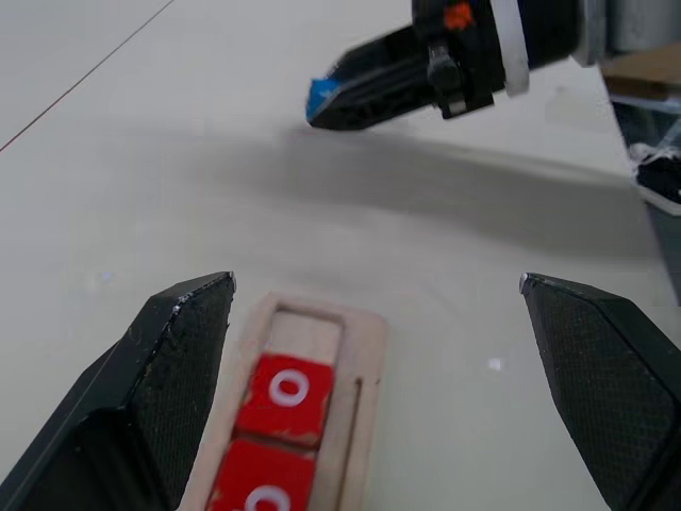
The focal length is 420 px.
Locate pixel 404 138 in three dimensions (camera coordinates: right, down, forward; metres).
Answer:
(0.043, -0.078, 0.277)

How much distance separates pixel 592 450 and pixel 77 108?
1.048 feet

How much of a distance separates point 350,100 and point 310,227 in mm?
70

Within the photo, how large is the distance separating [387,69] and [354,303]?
4.70 inches

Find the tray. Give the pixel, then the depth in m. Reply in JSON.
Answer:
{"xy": [338, 426], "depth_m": 0.162}

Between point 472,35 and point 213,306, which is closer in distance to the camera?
point 213,306

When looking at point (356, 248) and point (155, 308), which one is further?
point (356, 248)

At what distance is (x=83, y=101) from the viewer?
0.898ft

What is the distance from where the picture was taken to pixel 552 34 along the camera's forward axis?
0.604ft

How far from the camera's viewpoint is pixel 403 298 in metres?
0.20

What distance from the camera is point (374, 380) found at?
17.5 centimetres

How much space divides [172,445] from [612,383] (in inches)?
2.88

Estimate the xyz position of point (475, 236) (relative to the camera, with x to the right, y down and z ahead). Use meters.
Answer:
(0.074, -0.011, 0.231)

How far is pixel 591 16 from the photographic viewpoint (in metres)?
0.18

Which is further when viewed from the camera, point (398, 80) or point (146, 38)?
point (146, 38)

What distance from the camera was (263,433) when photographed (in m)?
0.15

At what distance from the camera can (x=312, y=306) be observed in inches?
7.63

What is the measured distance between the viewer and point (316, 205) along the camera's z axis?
234 millimetres
